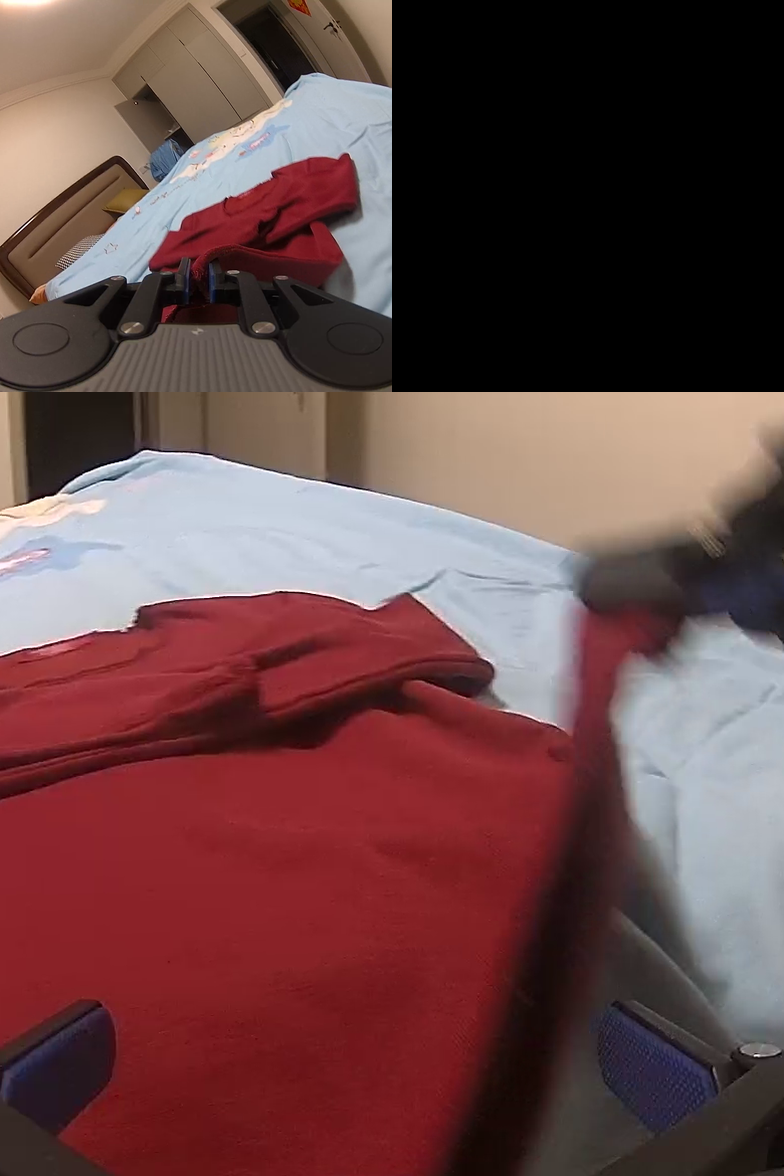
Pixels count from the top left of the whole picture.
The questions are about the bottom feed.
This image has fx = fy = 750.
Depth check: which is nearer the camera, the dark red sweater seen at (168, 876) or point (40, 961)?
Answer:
point (40, 961)
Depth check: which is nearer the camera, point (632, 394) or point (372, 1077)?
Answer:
point (372, 1077)
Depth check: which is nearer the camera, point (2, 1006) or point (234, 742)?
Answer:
point (2, 1006)
